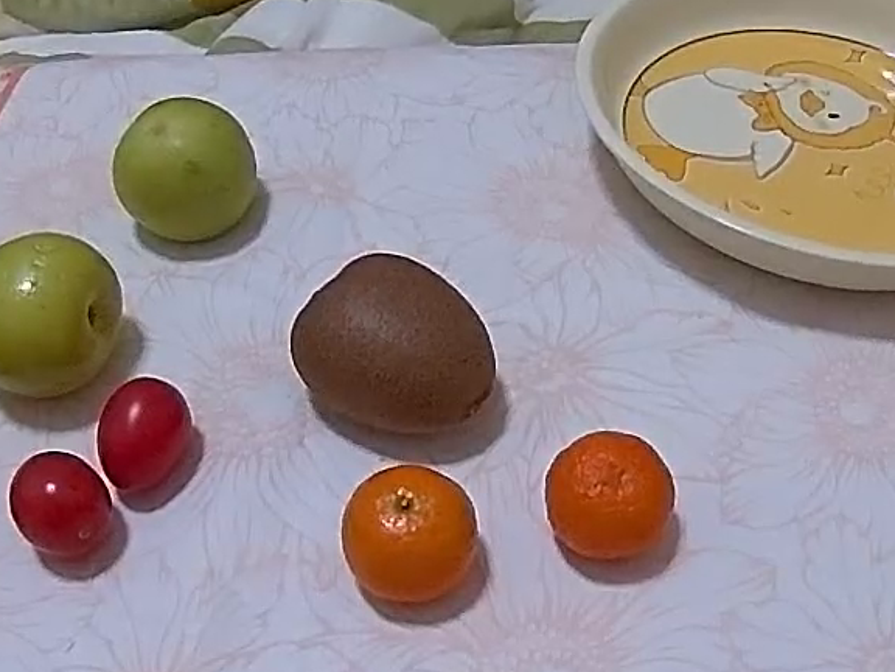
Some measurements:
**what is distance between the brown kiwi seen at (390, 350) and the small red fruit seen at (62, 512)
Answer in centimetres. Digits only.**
10.5

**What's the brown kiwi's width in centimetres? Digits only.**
5.3

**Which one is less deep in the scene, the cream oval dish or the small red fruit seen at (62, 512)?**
small red fruit

